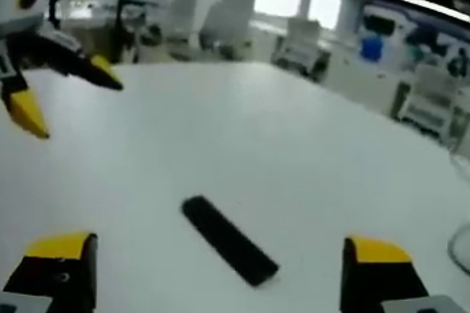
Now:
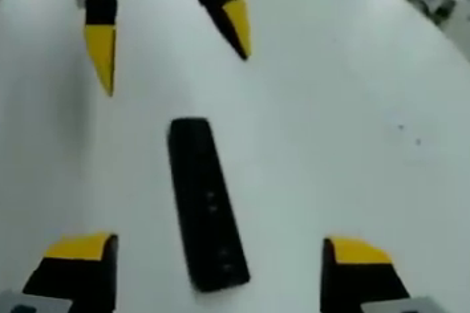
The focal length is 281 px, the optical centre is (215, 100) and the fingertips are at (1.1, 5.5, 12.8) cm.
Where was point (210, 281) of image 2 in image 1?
[257, 275]
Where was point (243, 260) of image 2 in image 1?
[267, 257]
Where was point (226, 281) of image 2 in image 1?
[265, 272]
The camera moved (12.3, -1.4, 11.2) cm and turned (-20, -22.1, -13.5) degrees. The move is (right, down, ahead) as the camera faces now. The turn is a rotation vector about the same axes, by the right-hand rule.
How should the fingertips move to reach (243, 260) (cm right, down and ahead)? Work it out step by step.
Match in image 1: (267, 257)
Lens distortion: large, but it has little effect on this depth
Without the rotation = (267, 257) rotated by (20, 22.1, 13.5) degrees = (349, 177)
Shift in x = 349 - 243 = 106 px
Pixels from centre = 349 - 215 = 134 px
Depth = (focal length × move right - pixels from centre × move ahead) / shift = (281 × 12.3 - 134 × 11.2) / 106 = (3456.3 - 1500.8) / 106 = 1955.5 / 106 = 18.4 cm
Right of the camera ≈ 2.1 cm
Down from the camera ≈ 11.8 cm
Offset = (right, down, depth) - fingertips = (2.1, 11.8, 18.4) - (1.1, 5.5, 12.8) = (1.0, 6.3, 5.6) cm
Between the fingers? no
